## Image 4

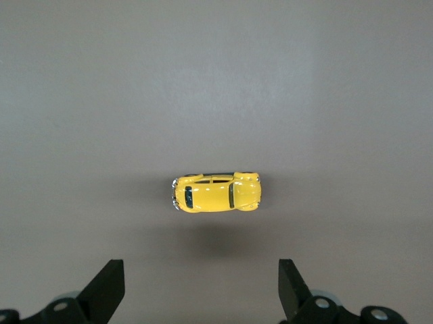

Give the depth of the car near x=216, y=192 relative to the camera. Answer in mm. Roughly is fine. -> 296
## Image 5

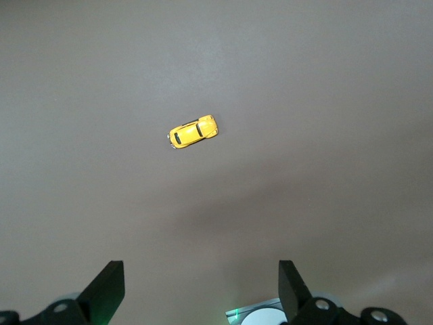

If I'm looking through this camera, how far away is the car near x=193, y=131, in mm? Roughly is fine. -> 555
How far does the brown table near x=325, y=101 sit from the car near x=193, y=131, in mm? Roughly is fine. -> 297
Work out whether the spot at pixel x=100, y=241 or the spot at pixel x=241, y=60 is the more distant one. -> spot at pixel x=100, y=241
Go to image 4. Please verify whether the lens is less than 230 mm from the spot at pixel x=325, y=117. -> no
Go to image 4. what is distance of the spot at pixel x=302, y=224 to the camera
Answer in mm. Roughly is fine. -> 334
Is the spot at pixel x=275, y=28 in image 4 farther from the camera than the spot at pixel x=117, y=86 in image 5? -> no
